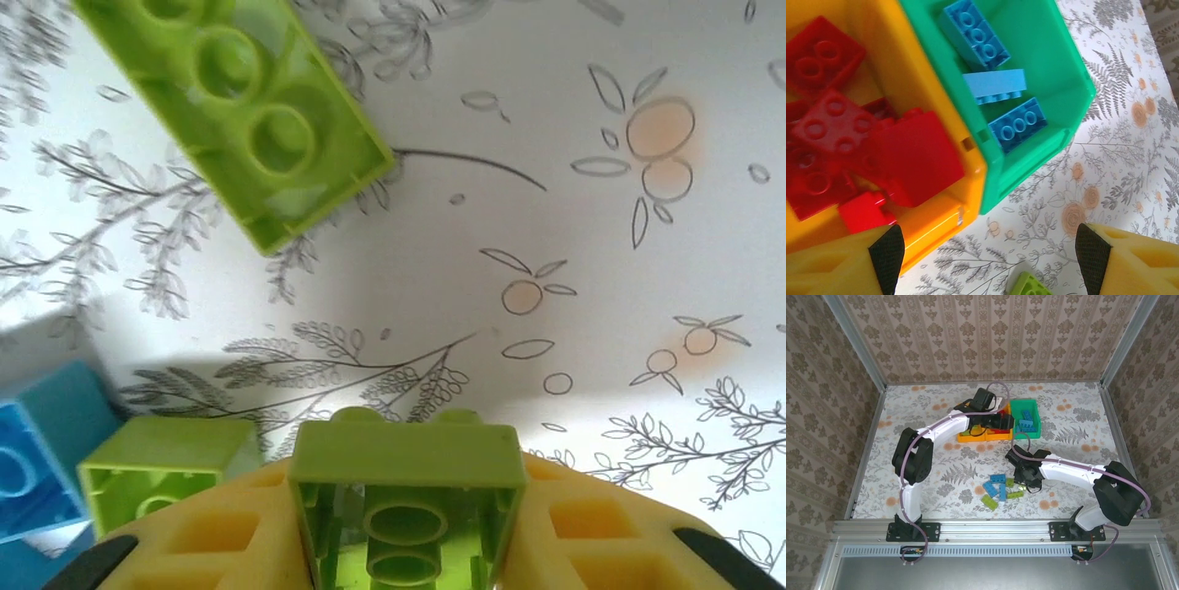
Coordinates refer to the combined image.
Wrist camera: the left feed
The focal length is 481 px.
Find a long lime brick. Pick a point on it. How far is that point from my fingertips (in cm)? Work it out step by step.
Where the fingertips would meet: at (402, 477), depth ≈ 9.3 cm
Long lime brick: at (240, 110), depth ≈ 9.9 cm
Forward = object depth - fingertip depth = 9.9 - 9.3 = 0.6 cm
Right of the fingertips ≈ -3.4 cm
Down from the fingertips ≈ -7.4 cm
Total distance = √(forward² + right² + down²) = √(0.6² + (-3.4)² + (-7.4)²) = 8.2 cm
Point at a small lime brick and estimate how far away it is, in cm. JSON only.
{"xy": [167, 473], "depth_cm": 10.7}
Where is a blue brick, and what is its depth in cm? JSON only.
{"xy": [37, 456], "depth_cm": 10.6}
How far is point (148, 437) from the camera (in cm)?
11.0
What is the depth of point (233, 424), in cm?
11.8
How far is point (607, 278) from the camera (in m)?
0.10
